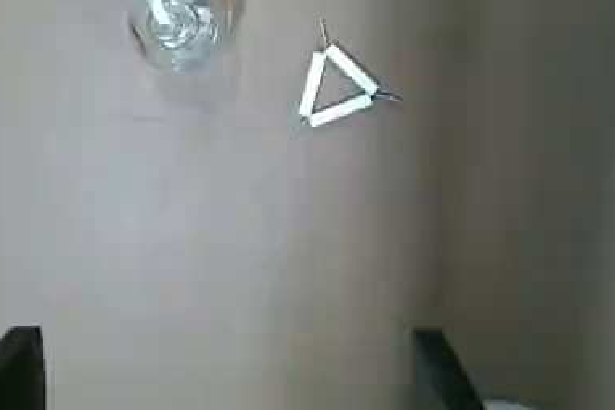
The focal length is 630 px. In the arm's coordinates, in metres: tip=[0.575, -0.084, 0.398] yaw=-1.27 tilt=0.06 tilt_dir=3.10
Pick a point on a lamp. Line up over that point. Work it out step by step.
Lamp: at (177, 18)
Spot straight below the gripper: (272, 109)
Gap right in the picture ≈ -0.081 m
Gap up in the picture ≈ 0.081 m
Picture right, in the arm's axes = (cos(yaw), sin(yaw)) = (cos(-1.27), sin(-1.27)) = (0.296, -0.955)
Picture up, in the arm's axes = (-sin(yaw), cos(yaw)) = (0.955, 0.296)
Move = gap right × picture right + gap up × picture up = -0.081 × (0.296, -0.955) + 0.081 × (0.955, 0.296) = (0.053, 0.101) m
Target = tip + move = (0.575, -0.084) + (0.053, 0.101) = (0.628, 0.017) m
Distance to move = √(0.053² + 0.101²) = 0.114 m
Lined up before moving (within 0.02 m)? 0.114 ≥ 0.02, so no
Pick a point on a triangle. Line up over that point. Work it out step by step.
Triangle: at (334, 87)
Spot straight below the gripper: (272, 109)
Gap right in the picture ≈ 0.054 m
Gap up in the picture ≈ 0.020 m
Picture right, in the arm's axes = (cos(yaw), sin(yaw)) = (cos(-1.27), sin(-1.27)) = (0.296, -0.955)
Picture up, in the arm's axes = (-sin(yaw), cos(yaw)) = (0.955, 0.296)
Move = gap right × picture right + gap up × picture up = 0.054 × (0.296, -0.955) + 0.020 × (0.955, 0.296) = (0.035, -0.046) m
Target = tip + move = (0.575, -0.084) + (0.035, -0.046) = (0.610, -0.130) m
Distance to move = √(0.035² + (-0.046)²) = 0.058 m
Lined up before moving (within 0.02 m)? 0.058 ≥ 0.02, so no
